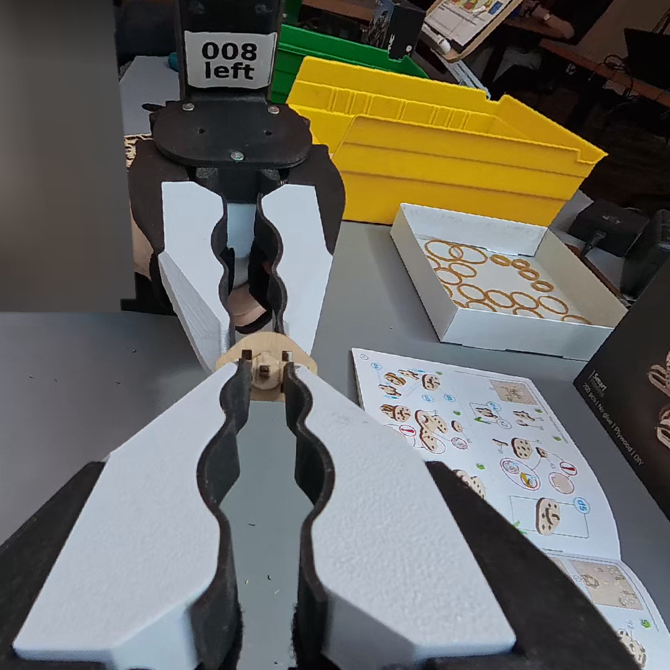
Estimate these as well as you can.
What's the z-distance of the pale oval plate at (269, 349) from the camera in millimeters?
156
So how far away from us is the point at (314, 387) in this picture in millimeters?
118
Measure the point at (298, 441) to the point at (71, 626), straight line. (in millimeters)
55
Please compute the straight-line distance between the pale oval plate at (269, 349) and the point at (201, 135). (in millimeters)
127
